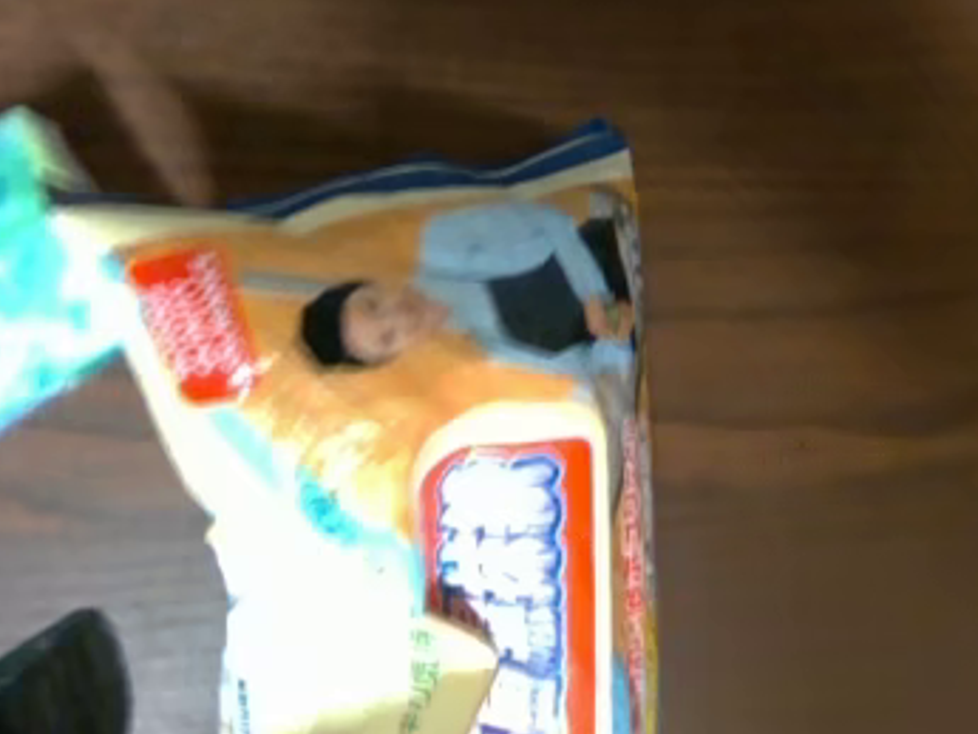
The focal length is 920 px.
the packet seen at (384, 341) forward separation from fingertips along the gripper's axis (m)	0.06
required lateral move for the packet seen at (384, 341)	left
